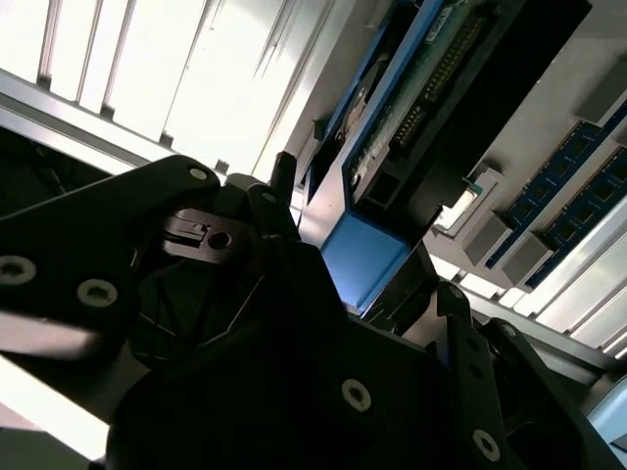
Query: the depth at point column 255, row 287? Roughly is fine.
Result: 10 cm
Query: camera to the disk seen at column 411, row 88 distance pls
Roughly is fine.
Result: 11 cm
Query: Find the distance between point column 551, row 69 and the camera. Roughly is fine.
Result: 23 cm
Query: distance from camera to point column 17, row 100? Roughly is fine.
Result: 25 cm
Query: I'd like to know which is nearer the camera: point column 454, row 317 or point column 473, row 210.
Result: Point column 454, row 317
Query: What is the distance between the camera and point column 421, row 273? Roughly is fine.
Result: 13 cm
